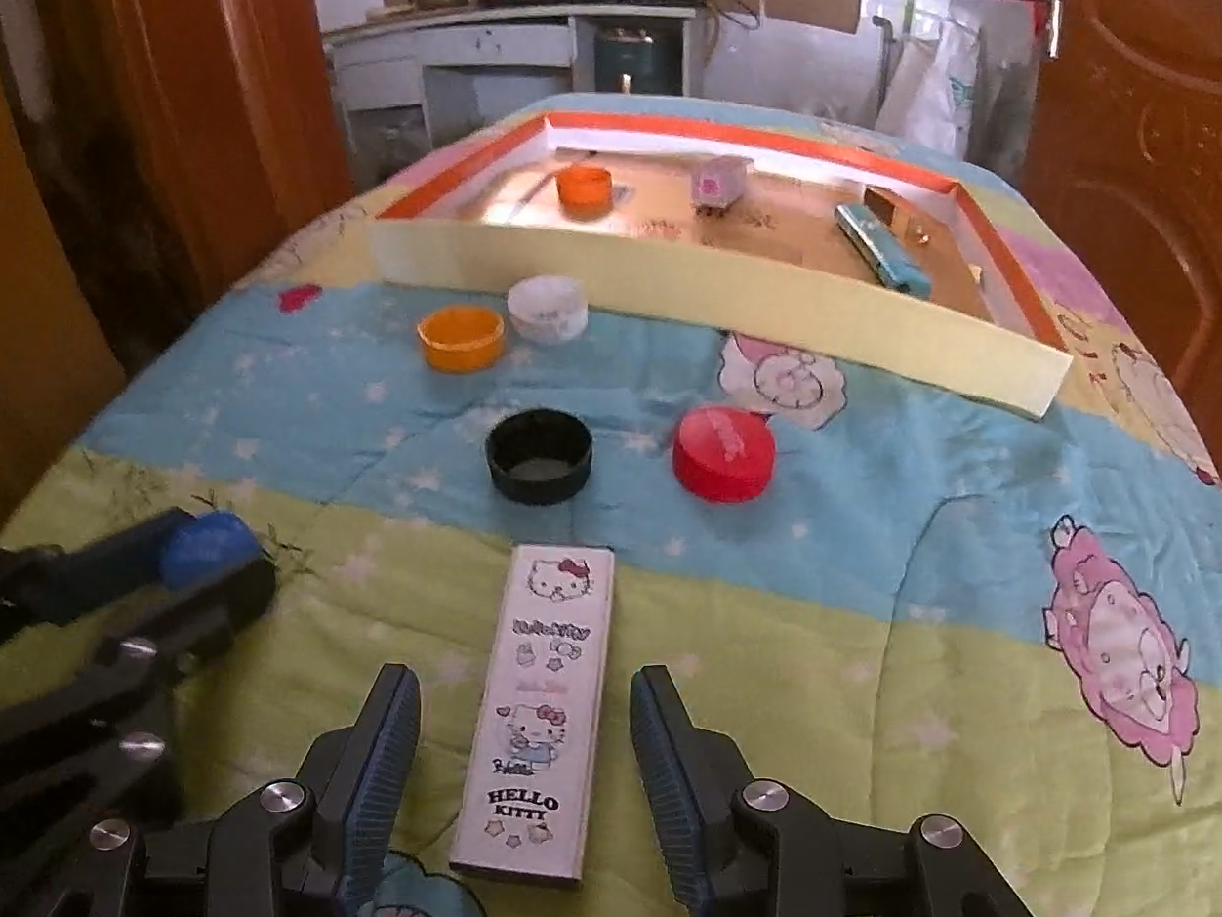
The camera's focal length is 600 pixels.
Prompt: How broad is the Hello Kitty box located at (532, 752)? I need it in cm.
Response: 2.4 centimetres

Prompt: distance camera the Hello Kitty box located at (532, 752)
1) 11.3 centimetres 2) 58.9 centimetres 3) 19.5 centimetres 4) 33.9 centimetres
Response: 1) 11.3 centimetres

